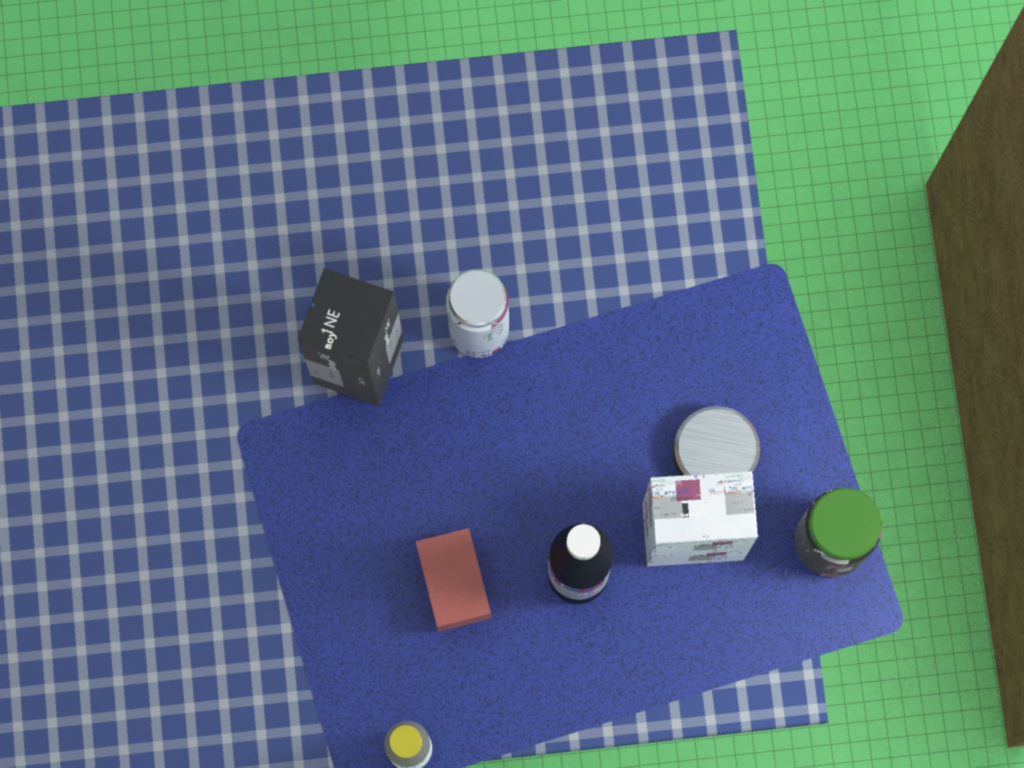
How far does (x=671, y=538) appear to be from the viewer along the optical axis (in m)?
2.480

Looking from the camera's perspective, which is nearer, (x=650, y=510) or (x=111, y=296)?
(x=650, y=510)

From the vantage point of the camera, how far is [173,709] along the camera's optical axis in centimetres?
260.9

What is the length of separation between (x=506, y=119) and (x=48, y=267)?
49.3 cm

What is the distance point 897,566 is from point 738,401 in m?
0.789

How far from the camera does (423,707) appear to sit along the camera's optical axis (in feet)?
8.557

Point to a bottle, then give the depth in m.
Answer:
[579,563], 2.446 m

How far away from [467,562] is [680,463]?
23.4 cm

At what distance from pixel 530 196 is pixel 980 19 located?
3.473ft

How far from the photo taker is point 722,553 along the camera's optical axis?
8.456 feet

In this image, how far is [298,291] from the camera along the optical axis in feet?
8.841

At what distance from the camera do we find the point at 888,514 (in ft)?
11.141

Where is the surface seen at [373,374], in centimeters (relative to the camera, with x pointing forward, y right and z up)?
(253.6, -13.3, 0.9)

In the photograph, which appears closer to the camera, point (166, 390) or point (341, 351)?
point (341, 351)

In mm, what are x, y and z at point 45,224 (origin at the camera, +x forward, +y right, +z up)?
(2709, -478, 163)

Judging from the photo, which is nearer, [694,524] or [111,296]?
[694,524]

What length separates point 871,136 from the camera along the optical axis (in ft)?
11.477

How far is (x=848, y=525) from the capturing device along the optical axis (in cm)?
252.2
